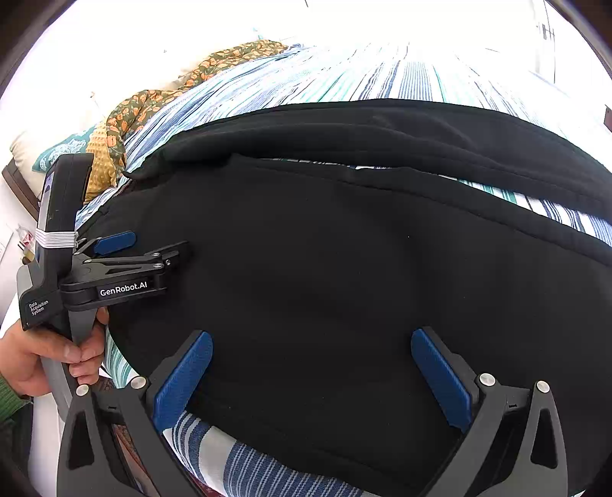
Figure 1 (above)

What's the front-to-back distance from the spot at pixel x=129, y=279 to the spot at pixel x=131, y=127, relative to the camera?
~38.9cm
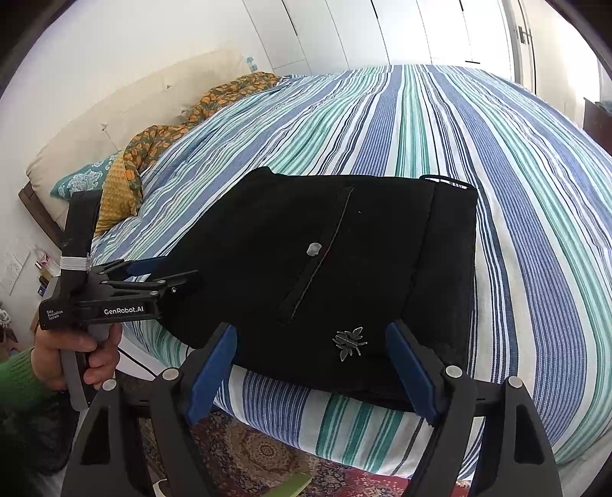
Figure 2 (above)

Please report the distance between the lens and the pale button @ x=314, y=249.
~19.4cm
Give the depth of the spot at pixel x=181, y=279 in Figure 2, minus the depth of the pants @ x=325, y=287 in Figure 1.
9.3cm
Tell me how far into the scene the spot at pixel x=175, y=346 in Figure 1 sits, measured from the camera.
~11.5cm
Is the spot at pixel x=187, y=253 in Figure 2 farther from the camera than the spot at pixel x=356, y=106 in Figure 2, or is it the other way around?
the spot at pixel x=356, y=106 in Figure 2
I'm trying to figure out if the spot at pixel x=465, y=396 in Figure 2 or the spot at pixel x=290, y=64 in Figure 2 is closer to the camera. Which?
the spot at pixel x=465, y=396 in Figure 2
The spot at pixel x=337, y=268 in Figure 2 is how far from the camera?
~17.6cm
